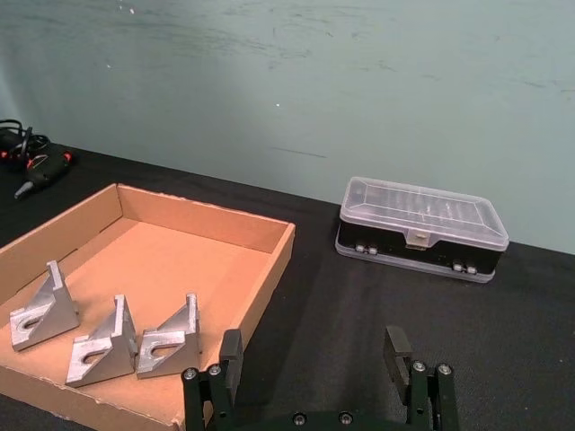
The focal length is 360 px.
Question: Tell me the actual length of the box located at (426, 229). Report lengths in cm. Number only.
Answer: 15.0

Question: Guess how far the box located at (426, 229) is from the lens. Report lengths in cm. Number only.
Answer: 32.6

